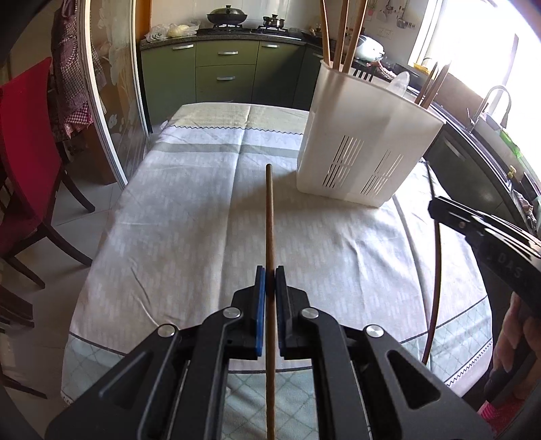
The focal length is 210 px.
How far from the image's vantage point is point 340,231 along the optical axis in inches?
9.36

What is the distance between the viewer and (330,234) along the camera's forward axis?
0.768ft

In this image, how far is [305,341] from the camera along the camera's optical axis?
0.227 ft

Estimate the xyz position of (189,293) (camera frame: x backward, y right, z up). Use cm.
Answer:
(-17.4, -7.3, -6.5)

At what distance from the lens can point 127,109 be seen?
0.86 m

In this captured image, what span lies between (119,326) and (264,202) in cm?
21.0

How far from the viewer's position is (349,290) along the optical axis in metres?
0.20

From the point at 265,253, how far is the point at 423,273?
0.22 m

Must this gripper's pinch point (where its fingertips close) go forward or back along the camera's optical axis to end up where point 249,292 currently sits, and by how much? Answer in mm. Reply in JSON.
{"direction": "back", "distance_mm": 32}

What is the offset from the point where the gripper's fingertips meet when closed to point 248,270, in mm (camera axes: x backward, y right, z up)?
(-66, -20, -12)

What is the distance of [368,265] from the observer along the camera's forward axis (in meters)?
0.22

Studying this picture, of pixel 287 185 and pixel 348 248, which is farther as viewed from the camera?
pixel 287 185

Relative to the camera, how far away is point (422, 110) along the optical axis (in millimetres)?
138

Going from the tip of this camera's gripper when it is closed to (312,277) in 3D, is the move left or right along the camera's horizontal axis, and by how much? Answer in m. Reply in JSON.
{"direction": "right", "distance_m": 0.044}

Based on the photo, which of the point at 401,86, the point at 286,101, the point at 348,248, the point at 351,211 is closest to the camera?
the point at 401,86

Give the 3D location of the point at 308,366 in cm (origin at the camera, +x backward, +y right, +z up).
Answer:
(-14.9, 3.5, -12.8)

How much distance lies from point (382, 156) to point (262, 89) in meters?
1.69

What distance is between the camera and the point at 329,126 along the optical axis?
0.18 m

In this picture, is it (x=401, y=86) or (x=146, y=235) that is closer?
(x=401, y=86)

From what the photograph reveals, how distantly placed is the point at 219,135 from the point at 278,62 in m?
1.53

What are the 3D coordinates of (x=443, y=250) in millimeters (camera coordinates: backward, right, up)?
(-248, 283, -46)

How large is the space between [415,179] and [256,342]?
43.0 cm

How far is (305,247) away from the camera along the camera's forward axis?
22.0 cm

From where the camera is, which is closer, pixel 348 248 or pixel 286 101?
pixel 348 248

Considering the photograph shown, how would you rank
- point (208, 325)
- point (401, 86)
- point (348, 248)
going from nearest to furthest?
1. point (208, 325)
2. point (401, 86)
3. point (348, 248)

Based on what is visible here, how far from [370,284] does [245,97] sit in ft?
5.80

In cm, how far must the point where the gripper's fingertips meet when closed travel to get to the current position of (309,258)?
9.3
